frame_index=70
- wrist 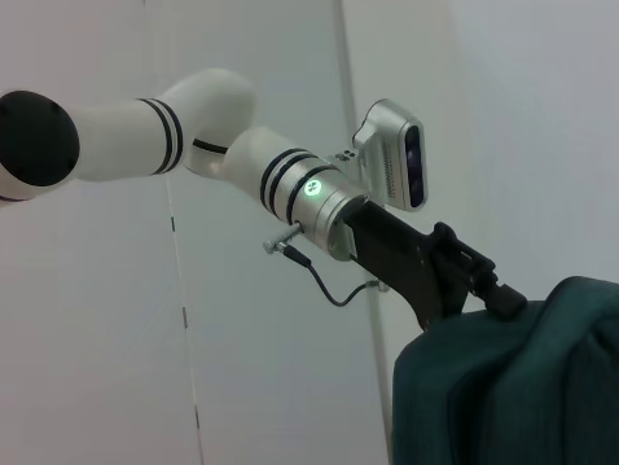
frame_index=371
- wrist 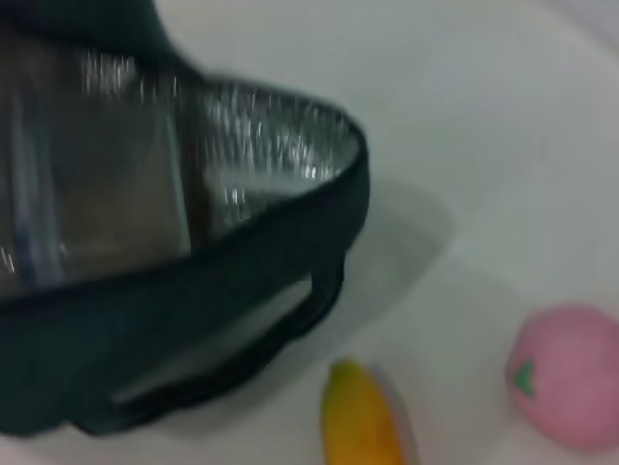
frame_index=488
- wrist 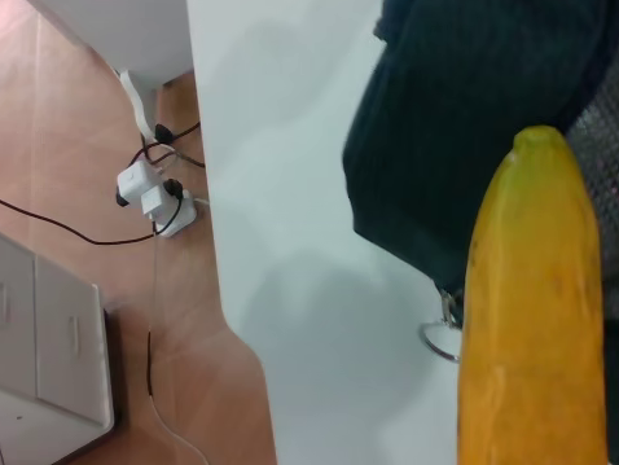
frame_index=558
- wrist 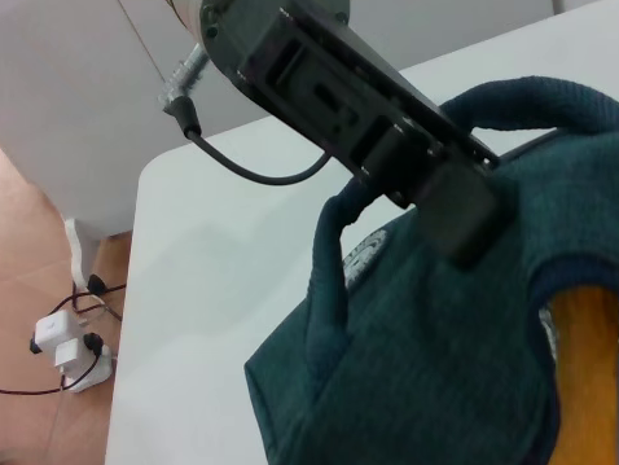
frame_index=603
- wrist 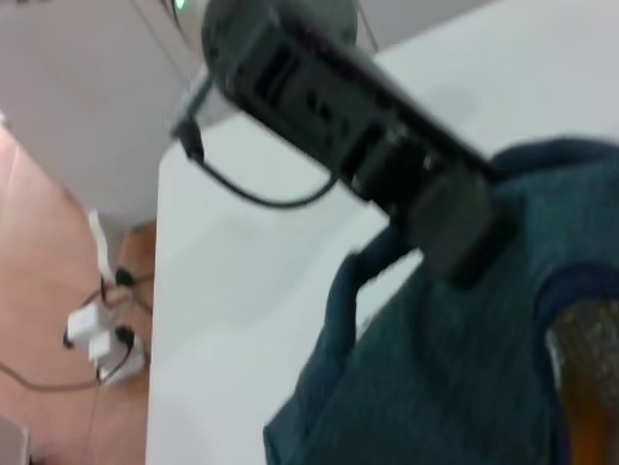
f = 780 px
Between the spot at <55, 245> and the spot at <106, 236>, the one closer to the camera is the spot at <106, 236>.
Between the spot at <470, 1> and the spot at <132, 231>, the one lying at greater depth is the spot at <132, 231>.
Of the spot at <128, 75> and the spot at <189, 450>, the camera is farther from the spot at <128, 75>.
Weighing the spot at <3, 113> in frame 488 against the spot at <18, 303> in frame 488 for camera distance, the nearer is the spot at <18, 303> in frame 488.
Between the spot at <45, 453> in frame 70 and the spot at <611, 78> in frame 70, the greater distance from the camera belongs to the spot at <45, 453> in frame 70.
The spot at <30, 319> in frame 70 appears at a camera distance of 4.8 feet.
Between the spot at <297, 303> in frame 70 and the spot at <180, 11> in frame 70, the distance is 1.9 feet.
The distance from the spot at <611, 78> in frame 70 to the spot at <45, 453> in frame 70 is 3.9 feet.
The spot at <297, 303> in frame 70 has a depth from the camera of 4.8 feet.
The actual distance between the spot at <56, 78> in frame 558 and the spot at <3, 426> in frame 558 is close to 2.7 feet.
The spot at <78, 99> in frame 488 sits 7.9 feet from the camera.
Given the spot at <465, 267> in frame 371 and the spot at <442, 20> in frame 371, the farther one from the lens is the spot at <442, 20> in frame 371.
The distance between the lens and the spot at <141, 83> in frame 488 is 6.7 feet.
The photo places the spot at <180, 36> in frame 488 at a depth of 6.3 feet.
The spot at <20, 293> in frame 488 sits 5.5 feet from the camera.
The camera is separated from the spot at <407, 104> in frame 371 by 1.5 feet.
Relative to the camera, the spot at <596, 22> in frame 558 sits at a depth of 2.1 feet.
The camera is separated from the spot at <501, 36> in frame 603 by 2.1 feet.
